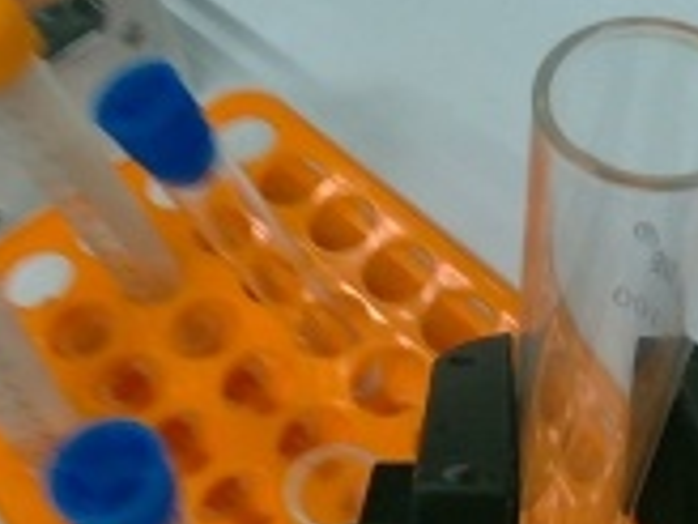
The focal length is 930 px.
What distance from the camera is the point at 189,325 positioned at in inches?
9.52

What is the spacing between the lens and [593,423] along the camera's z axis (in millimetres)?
80

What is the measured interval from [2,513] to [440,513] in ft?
0.565

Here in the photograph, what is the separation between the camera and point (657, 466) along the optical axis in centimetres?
8.9

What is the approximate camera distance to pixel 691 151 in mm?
70

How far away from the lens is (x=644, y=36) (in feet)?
0.218

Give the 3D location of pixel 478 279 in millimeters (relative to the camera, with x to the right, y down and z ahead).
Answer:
(33, 4, 231)

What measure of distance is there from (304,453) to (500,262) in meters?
0.108

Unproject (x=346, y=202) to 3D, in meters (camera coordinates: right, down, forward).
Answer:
(0.001, -0.016, 0.254)

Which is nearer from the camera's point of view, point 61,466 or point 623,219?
point 623,219

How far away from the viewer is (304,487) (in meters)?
0.207

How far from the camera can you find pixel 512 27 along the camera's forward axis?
357 mm

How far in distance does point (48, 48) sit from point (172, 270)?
0.351ft

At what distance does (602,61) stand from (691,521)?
0.135ft

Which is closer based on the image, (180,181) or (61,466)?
(61,466)

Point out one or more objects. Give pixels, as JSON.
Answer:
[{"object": "uncapped clear tube", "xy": [623, 287]}]

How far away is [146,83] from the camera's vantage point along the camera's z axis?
168 millimetres

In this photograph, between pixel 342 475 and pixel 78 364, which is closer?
pixel 342 475
